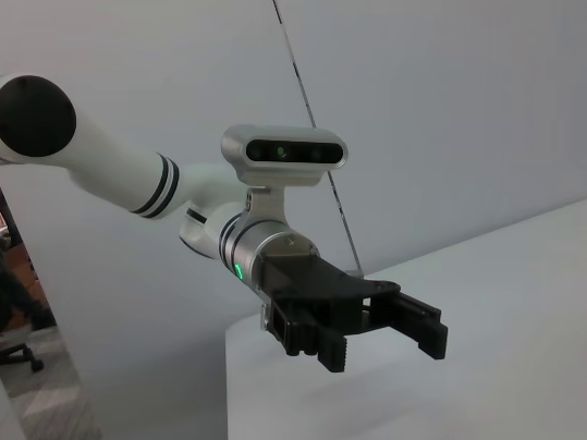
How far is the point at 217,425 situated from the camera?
938mm

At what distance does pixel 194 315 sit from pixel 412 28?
485mm

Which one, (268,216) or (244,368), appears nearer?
(268,216)

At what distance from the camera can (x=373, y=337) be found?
68.3 centimetres

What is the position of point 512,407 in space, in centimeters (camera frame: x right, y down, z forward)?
(15.6, 13.4, 47.4)

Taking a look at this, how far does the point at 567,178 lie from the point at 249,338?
1.626ft

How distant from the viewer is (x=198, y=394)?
0.931 metres

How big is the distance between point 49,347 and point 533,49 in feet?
10.352

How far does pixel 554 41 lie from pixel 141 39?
1.790 feet

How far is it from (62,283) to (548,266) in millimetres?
613

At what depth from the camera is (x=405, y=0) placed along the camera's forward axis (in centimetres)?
85.7

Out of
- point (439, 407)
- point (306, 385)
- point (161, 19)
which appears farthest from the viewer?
point (161, 19)

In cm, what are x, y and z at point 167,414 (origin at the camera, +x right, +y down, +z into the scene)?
(-17.6, 27.1, 93.4)

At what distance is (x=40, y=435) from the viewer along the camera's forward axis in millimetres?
2357

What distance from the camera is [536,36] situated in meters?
0.878

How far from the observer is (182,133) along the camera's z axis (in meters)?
0.870

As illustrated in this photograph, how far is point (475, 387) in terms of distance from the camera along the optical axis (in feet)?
1.702

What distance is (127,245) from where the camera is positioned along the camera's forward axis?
0.894m

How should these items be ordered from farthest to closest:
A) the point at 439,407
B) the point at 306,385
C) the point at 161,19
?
the point at 161,19
the point at 306,385
the point at 439,407

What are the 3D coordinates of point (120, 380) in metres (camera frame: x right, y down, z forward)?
(-0.237, 0.221, 0.922)

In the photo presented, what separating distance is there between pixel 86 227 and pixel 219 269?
0.602ft

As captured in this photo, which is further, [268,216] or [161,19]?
[161,19]
